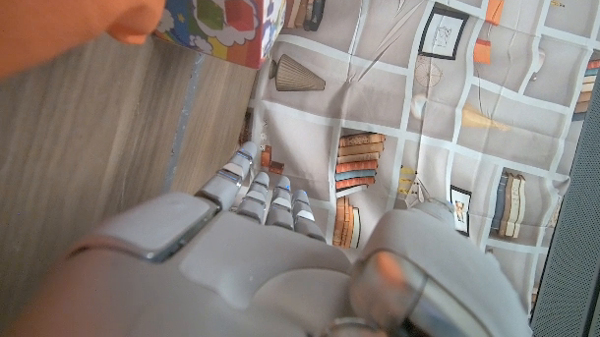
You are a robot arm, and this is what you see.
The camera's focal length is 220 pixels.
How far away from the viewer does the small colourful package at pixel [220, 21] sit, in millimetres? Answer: Around 156 mm.
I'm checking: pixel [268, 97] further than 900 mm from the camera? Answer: No.
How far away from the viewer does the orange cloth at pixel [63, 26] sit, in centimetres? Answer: Around 5.6 cm.
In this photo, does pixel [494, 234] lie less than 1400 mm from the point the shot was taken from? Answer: Yes.
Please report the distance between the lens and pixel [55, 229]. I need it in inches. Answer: Around 5.3 in.
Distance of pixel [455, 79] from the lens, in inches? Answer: Around 21.2 in.
